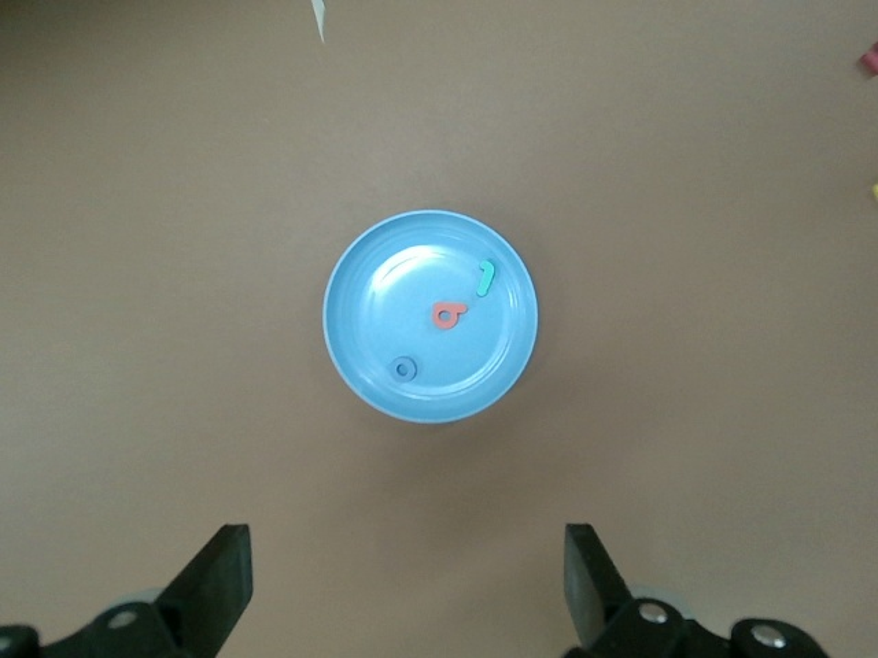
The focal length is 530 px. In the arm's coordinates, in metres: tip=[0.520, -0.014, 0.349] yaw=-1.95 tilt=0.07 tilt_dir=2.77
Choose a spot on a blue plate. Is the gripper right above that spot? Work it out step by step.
Blue plate: at (431, 298)
Spot straight below the gripper: (432, 341)
Offset right in the image ≈ 0.001 m
Offset up in the image ≈ 0.041 m
Image right, in the arm's axes = (cos(yaw), sin(yaw)) = (cos(-1.95), sin(-1.95)) = (-0.370, -0.929)
Image up, in the arm's axes = (-sin(yaw), cos(yaw)) = (0.929, -0.370)
Move = offset right × image right + offset up × image up = 0.001 × (-0.370, -0.929) + 0.041 × (0.929, -0.370) = (0.038, -0.016) m
Target = tip + move = (0.520, -0.014) + (0.038, -0.016) = (0.558, -0.030) m
Distance to move = √(0.038² + (-0.016)²) = 0.041 m
Lined up (within 0.02 m)? 0.041 ≥ 0.02, so no
